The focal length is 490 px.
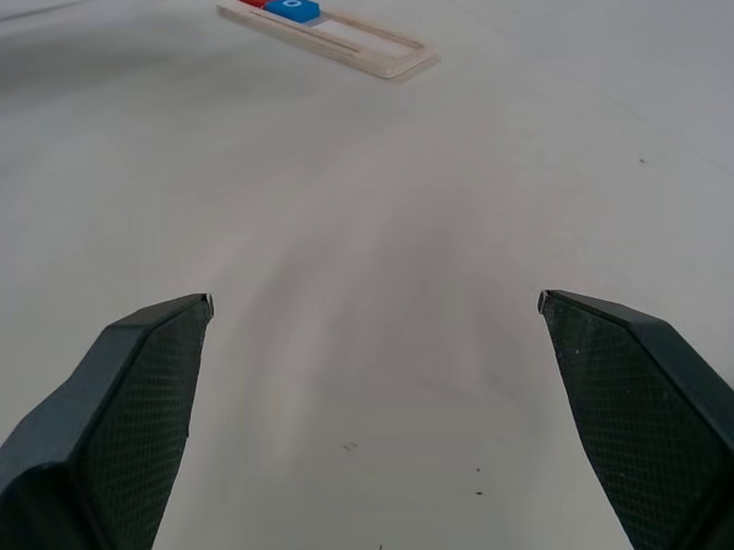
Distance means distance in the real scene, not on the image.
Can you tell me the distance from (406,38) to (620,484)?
358 mm

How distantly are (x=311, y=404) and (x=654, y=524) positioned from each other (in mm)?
119

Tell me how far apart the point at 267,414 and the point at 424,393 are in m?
0.055

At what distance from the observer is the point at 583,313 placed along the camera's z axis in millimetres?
88

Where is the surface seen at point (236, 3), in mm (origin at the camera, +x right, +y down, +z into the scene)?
(-110, -230, 406)

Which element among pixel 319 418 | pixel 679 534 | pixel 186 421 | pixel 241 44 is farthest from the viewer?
pixel 241 44

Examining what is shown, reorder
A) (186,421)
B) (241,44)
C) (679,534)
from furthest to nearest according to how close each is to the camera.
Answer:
(241,44) → (186,421) → (679,534)

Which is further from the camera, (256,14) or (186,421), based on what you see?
(256,14)

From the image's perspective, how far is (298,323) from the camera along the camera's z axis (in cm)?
19.4

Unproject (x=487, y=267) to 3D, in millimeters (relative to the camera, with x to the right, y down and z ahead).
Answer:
(54, -4, 218)

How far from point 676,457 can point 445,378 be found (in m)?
0.114

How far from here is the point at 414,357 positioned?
18.5 cm

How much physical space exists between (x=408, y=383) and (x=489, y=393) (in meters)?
0.029

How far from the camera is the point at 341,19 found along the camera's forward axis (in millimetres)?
384

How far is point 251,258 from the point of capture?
0.217 m

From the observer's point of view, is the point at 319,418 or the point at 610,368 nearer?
the point at 610,368

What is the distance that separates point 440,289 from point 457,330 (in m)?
0.023

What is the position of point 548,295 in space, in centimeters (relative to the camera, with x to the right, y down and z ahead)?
(3.9, 0.4, 10.4)

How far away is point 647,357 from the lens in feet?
0.227

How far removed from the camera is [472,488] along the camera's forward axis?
140 mm

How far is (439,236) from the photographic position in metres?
0.232

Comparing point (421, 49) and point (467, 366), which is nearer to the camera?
point (467, 366)

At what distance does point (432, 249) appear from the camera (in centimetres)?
22.5
